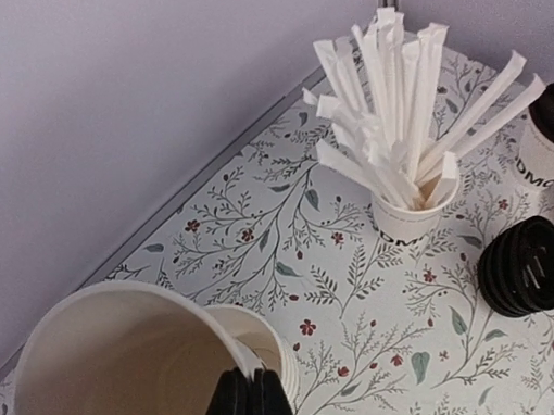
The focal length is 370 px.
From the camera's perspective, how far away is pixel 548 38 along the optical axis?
0.435m

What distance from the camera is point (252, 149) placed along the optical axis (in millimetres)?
507

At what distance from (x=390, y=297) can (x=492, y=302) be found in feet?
0.359

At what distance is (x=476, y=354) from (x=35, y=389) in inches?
14.91

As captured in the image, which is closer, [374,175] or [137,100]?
[374,175]

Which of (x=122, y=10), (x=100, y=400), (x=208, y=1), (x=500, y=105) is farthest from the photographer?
(x=500, y=105)

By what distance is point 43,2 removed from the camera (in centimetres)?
24.4

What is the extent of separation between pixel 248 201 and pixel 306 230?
86mm

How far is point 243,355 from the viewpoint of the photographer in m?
0.093

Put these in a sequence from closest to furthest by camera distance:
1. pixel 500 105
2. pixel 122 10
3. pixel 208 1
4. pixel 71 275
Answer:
pixel 122 10 < pixel 208 1 < pixel 71 275 < pixel 500 105

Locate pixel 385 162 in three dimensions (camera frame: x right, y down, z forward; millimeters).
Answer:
(68, -28, 226)

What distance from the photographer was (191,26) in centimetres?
37.6

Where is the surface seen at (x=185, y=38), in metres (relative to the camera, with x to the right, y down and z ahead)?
(-0.102, -0.191, 0.380)

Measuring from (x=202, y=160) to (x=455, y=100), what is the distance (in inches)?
15.00

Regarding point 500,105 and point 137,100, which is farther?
point 500,105

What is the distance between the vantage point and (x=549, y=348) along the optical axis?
30.8 cm

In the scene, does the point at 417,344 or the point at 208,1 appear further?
the point at 208,1

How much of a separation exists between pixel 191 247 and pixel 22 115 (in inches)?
9.88

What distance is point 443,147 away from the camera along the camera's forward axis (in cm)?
31.7

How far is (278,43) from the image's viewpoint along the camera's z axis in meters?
0.493

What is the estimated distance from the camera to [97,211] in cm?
42.0

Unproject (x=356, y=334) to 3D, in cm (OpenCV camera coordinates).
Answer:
(8.4, 13.0, 36.3)

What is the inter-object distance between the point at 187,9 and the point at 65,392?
380 millimetres
